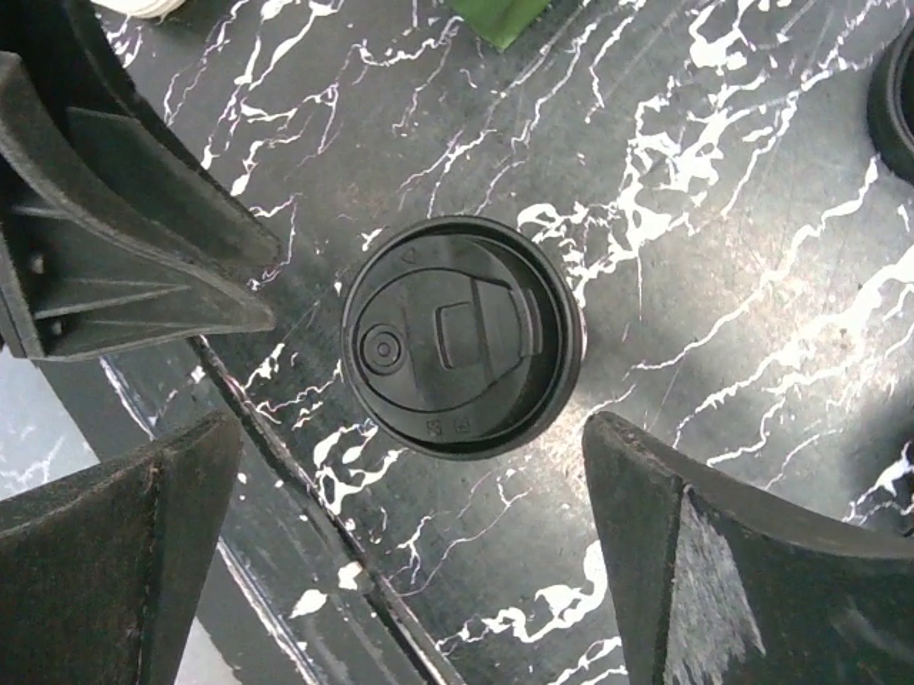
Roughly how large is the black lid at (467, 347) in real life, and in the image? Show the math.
True span ≈ 8.5 cm
Opposite edges: (385, 245), (537, 434)
Span in the image = √((537 − 385)² + (434 − 245)²) = 243 px
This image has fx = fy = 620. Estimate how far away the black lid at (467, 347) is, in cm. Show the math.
Depth = focal length × true span / span in the image = 620 × 8.5 / 243 = 21.7 cm
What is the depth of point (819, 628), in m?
0.06
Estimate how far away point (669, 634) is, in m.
0.10
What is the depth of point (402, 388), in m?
0.22
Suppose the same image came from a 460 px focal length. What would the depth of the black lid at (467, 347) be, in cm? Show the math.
Depth = focal length × true span / span in the image = 460 × 8.5 / 243 = 16.1 cm
